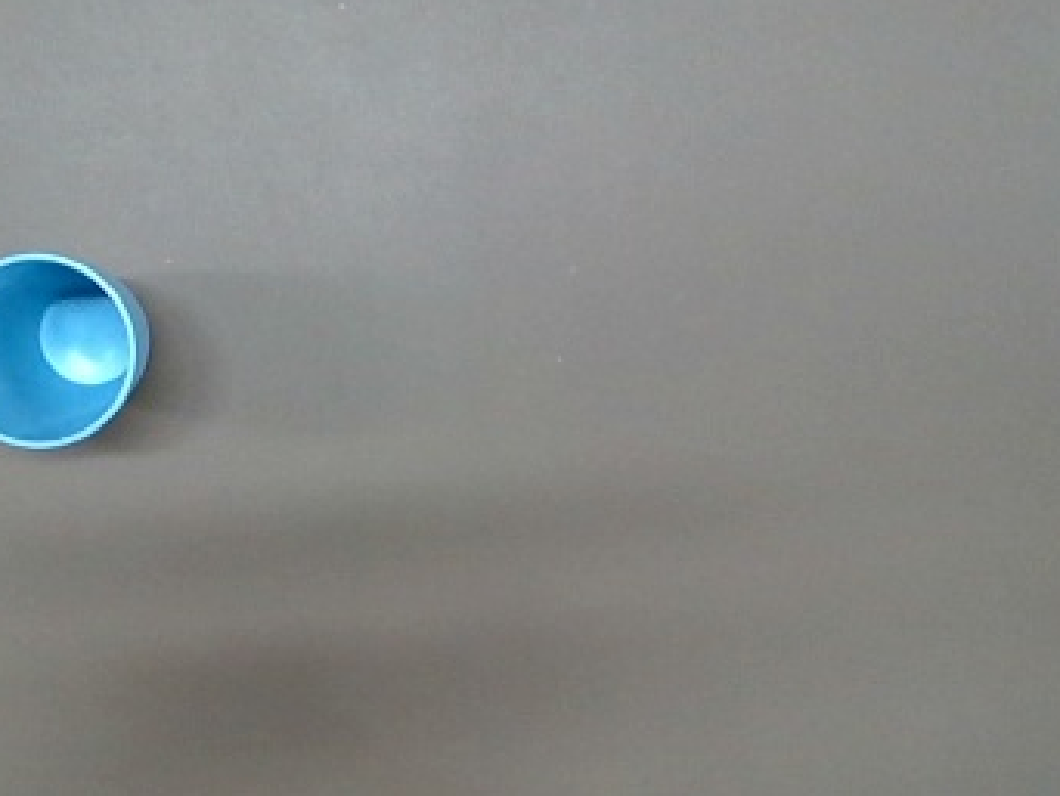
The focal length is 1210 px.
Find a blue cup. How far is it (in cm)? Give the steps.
Pixel: (41, 342)
Edge pixels: (43, 255), (43, 447)
Apparent span = 447 − 255 = 192 px
Actual span ≈ 8.6 cm
Depth = focal length × actual span / apparent span = 1210 × 8.6 / 192 = 54.2 cm
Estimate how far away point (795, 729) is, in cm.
62.7
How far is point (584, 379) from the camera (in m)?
0.595
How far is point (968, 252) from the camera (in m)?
0.590
